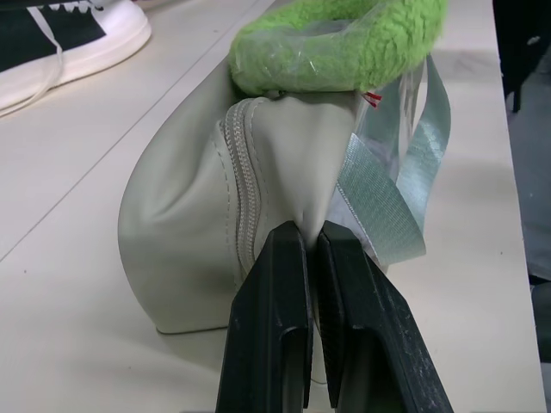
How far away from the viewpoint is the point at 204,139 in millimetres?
117

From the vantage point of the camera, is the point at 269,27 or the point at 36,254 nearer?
the point at 269,27

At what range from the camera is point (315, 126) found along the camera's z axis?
0.331ft

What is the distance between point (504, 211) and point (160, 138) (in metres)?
0.260

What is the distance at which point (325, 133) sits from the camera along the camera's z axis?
10.0 centimetres

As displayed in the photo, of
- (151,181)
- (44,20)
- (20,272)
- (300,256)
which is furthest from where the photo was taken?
(44,20)

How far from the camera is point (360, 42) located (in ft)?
0.304

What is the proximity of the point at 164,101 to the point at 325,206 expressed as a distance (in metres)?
0.372

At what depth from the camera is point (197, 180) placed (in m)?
0.109

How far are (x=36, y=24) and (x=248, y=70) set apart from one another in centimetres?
45.2

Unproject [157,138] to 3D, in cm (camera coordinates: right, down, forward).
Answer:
(-4.1, -2.5, 11.8)

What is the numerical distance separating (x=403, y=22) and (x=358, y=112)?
3.2 cm

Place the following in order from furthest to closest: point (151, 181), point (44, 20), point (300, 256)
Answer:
point (44, 20) > point (151, 181) > point (300, 256)

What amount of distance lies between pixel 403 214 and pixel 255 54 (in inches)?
3.19

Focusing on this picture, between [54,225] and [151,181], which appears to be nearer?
[151,181]

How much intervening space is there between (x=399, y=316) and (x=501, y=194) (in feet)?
0.858

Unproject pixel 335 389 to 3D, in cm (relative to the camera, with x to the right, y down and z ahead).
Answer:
(1.2, 3.7, 7.0)

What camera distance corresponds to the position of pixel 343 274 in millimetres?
69

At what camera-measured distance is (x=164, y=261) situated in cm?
11.9

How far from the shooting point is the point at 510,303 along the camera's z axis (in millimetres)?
211

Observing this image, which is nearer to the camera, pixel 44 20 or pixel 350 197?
pixel 350 197

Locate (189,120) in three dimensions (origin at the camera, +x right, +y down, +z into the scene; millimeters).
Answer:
(-30, -31, 118)

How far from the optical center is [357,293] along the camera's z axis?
2.57 inches
